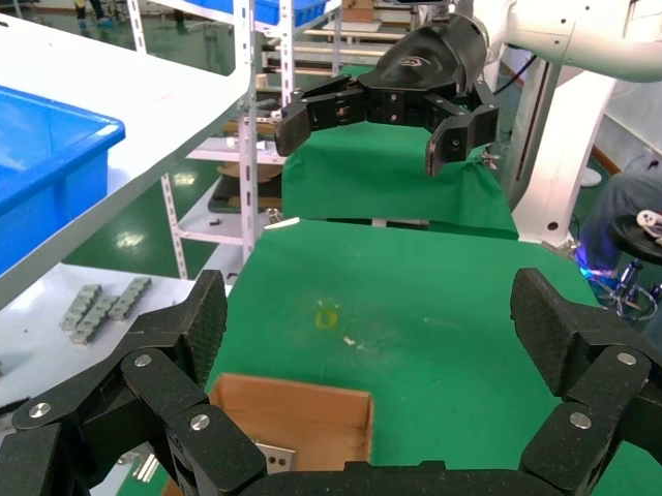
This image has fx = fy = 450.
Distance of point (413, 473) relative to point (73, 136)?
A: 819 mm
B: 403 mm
B: 403 mm
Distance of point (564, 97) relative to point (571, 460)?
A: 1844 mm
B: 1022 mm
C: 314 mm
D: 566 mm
A: 1844 mm
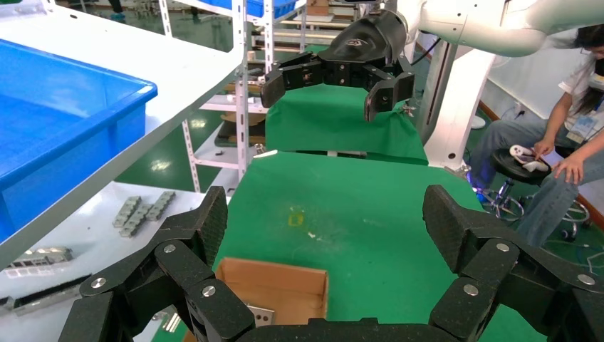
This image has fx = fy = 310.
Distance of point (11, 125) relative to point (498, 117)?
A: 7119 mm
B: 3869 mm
B: 3869 mm
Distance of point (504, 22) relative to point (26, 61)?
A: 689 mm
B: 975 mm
A: 689 mm
